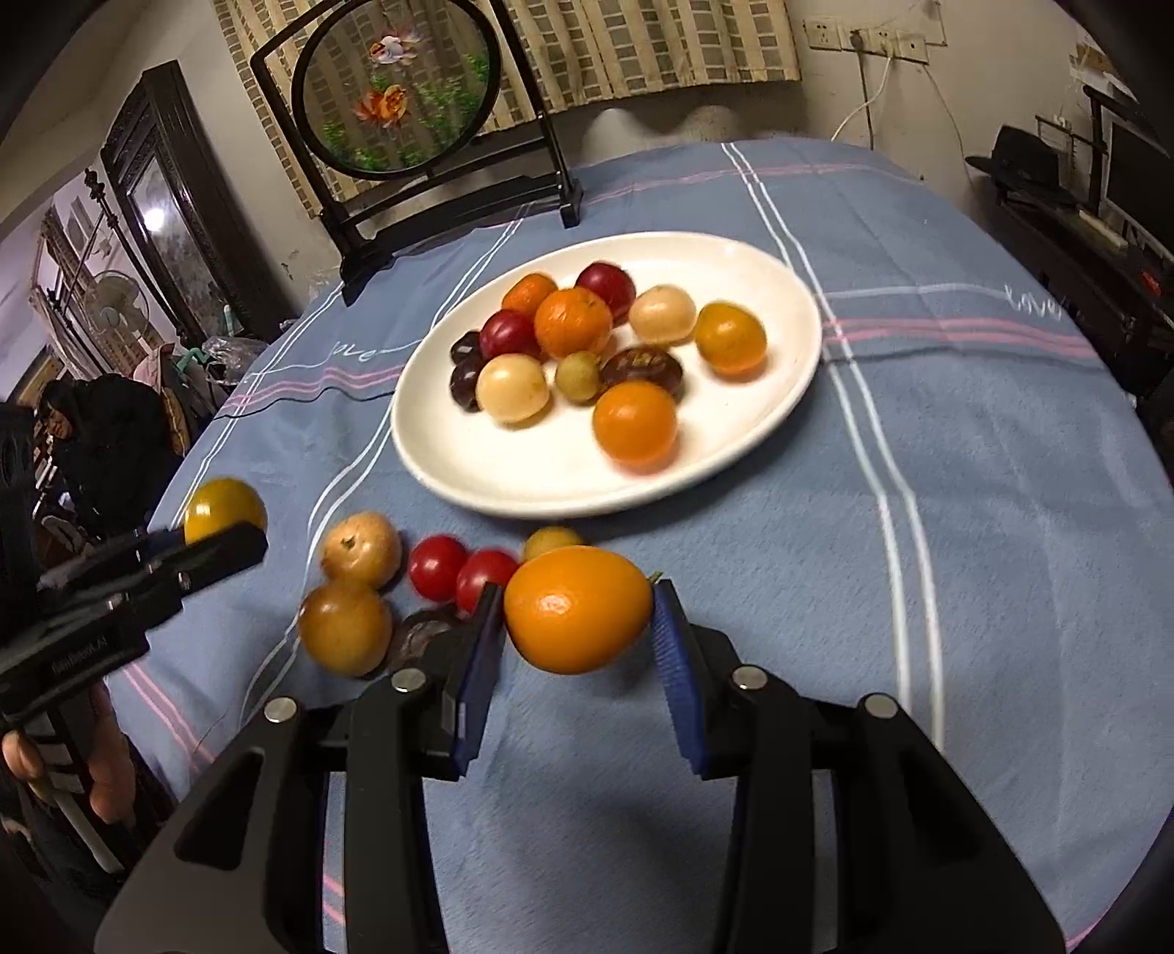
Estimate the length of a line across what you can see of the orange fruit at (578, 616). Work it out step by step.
Real span ~ 3.3 cm
Endpoints: (578, 546), (578, 674)
Span in pixels = 674 - 546 = 128 px
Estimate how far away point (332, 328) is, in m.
0.514
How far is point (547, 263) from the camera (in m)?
0.329
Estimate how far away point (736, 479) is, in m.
0.189
